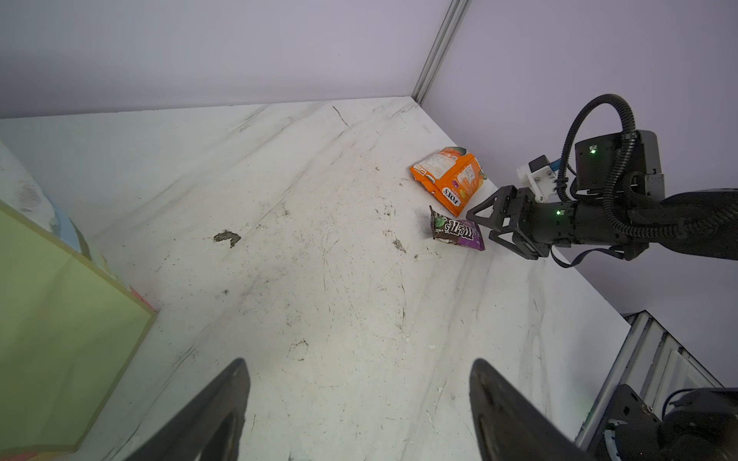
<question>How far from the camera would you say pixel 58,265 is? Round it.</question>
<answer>0.16 m</answer>
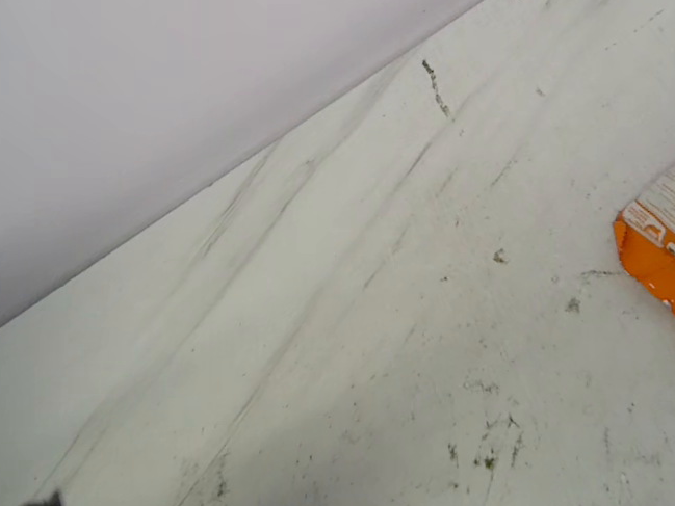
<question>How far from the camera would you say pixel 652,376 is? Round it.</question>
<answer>0.34 m</answer>
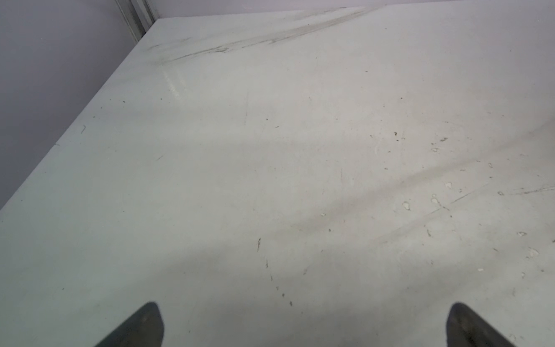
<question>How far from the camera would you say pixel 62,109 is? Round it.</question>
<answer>0.33 m</answer>
